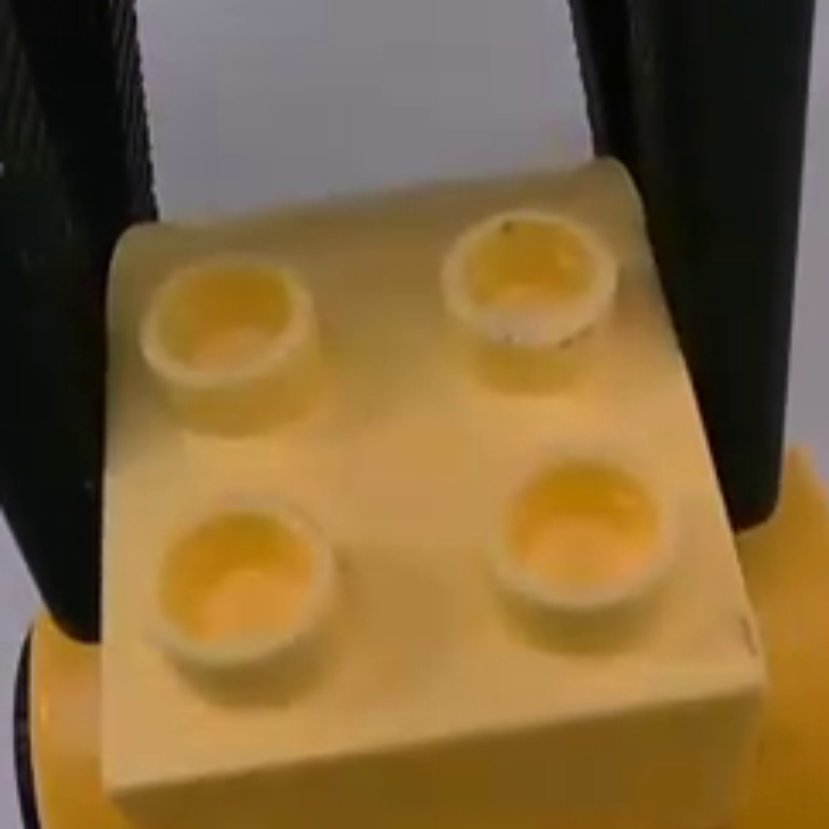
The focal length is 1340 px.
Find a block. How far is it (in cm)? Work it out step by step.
Position in the image: (428, 608)
Edges: (104, 581), (713, 481)
Size in pixels = √((713 − 104)² + (581 − 481)²) = 617 px
Real size ≈ 3.2 cm
Depth = focal length × real size / size in pixels = 1340 × 3.2 / 617 = 6.9 cm
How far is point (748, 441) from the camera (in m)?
0.08
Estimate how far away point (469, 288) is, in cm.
7.6
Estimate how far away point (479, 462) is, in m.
0.07
